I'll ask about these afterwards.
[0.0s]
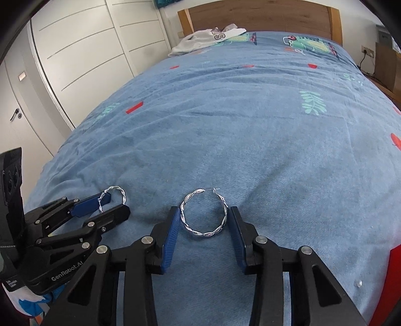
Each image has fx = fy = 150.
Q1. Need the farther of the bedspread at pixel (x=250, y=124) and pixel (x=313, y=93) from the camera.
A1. It would be pixel (x=313, y=93).

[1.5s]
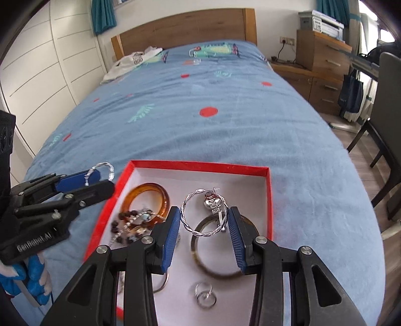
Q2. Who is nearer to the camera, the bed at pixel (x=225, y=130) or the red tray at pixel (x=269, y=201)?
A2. That's the red tray.

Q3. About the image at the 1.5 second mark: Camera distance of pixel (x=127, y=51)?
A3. Around 1205 mm.

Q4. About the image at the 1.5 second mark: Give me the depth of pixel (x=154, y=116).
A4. Maybe 374 mm.

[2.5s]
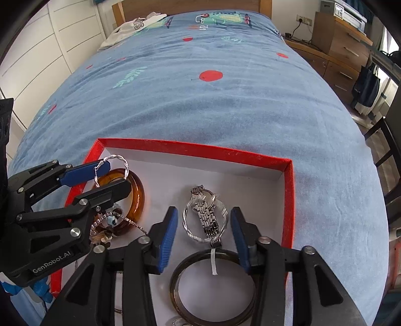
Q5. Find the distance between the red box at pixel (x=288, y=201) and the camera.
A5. Depth: 100 mm.

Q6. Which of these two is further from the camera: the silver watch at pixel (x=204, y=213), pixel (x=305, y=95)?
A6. Pixel (x=305, y=95) is farther.

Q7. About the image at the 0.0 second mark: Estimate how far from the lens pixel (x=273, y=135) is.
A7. Close to 154 mm.

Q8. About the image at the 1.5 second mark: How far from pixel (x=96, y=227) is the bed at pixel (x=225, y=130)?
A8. It comes to 270 mm.

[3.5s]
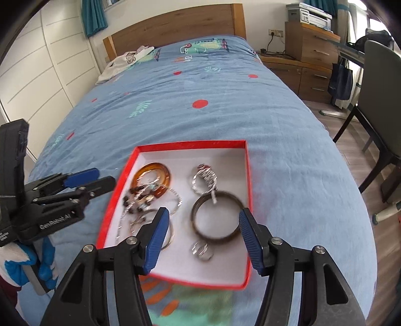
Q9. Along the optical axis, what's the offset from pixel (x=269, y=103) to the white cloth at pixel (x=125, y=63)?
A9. The gap is 624 mm.

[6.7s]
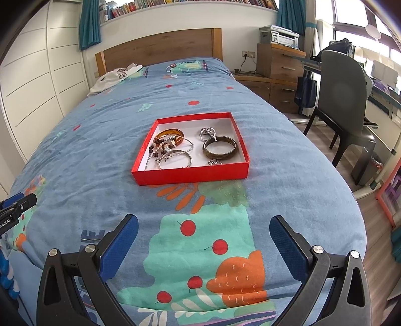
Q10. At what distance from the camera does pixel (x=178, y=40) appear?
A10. Close to 1272 mm.

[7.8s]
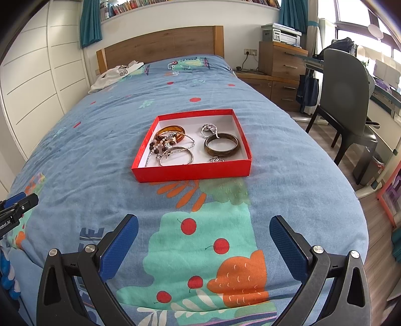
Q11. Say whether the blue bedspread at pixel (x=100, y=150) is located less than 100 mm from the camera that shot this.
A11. no

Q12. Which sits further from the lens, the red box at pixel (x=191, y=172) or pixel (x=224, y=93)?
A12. Pixel (x=224, y=93) is deeper.

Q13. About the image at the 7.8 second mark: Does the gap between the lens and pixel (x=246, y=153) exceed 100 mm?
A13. yes

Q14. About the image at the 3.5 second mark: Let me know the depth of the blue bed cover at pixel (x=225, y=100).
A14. 389 mm, roughly.

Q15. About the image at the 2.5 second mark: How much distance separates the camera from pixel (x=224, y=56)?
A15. About 310 mm.

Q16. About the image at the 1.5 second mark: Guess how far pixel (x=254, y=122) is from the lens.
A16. I'd say 299 mm.

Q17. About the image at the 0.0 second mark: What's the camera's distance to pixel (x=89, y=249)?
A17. The camera is 72 mm from pixel (x=89, y=249).

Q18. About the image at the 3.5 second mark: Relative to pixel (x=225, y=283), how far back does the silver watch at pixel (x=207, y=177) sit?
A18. The silver watch at pixel (x=207, y=177) is farther by 88 mm.

